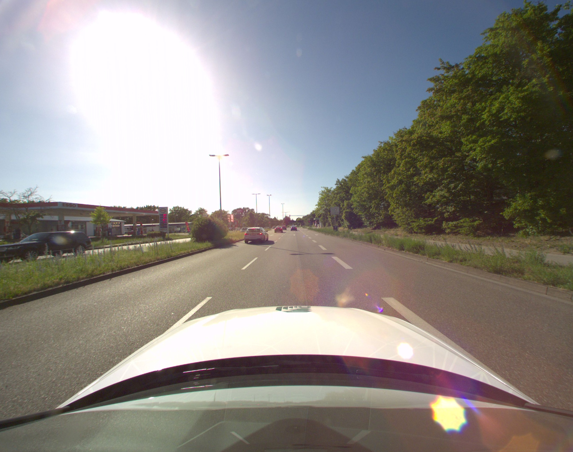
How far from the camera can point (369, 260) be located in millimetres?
8948

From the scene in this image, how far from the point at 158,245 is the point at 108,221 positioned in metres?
25.4

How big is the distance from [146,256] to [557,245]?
15.9m

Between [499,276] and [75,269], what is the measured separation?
11.6m

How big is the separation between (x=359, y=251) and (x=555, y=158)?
8.92 metres

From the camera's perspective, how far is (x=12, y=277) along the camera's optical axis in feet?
17.5

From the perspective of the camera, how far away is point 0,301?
4179 mm

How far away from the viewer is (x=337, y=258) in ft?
32.2

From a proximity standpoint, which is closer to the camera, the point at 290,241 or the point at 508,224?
the point at 508,224

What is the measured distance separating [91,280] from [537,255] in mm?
14144

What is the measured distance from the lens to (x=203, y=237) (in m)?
18.0

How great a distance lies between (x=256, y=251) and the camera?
12690mm

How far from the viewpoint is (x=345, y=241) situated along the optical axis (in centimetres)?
1926

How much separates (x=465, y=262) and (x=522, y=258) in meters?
1.38

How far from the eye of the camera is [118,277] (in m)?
6.43

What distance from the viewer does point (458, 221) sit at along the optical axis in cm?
1396

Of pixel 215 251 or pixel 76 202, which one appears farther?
pixel 76 202

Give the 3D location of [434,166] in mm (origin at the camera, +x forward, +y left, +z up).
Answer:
(13044, -8750, 3482)

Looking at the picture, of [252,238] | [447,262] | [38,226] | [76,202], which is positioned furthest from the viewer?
[76,202]

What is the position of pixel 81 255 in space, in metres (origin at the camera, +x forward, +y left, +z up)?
(8.04, 7.85, -1.14)

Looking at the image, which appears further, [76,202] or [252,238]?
[76,202]

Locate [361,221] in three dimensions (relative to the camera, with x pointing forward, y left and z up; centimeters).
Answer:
(3650, -1215, 46)

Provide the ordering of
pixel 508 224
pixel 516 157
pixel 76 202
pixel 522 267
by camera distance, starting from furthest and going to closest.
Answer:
pixel 76 202, pixel 508 224, pixel 516 157, pixel 522 267
